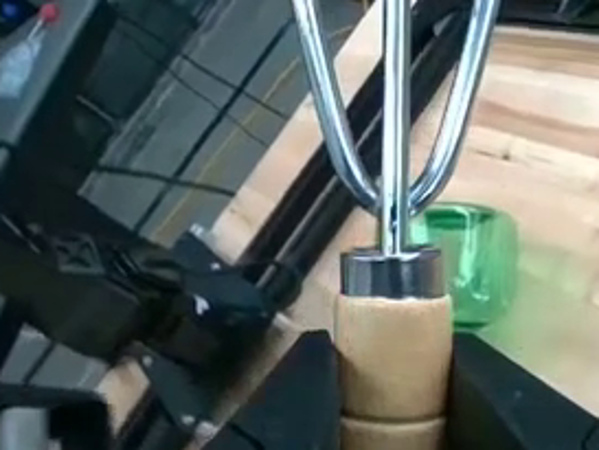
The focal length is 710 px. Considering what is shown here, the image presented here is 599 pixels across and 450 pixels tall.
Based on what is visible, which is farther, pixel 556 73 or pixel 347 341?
pixel 556 73

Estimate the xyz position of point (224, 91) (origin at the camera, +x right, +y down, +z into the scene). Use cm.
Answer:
(-32.5, -59.3, 319.0)

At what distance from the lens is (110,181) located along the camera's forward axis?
3.561m

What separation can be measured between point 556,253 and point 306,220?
0.244 metres

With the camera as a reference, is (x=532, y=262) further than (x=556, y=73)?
No

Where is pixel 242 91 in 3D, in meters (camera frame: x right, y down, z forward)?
(-0.237, -0.569, 3.058)

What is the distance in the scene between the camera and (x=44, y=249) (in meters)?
0.485

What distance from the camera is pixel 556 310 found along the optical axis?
42.0cm

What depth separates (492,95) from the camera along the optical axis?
56.1 centimetres

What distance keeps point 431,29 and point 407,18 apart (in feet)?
1.835

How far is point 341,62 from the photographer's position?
2.460ft

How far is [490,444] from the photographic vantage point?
7.6cm

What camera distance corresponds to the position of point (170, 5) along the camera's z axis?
13.122 feet

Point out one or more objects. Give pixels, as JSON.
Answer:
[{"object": "wooden-handled hand rake", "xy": [389, 172]}]

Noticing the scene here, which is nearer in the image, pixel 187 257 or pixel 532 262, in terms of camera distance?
pixel 532 262

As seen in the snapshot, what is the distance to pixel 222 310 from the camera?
1.917 ft

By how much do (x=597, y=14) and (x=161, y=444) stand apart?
48.1 centimetres

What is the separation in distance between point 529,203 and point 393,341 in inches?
16.21
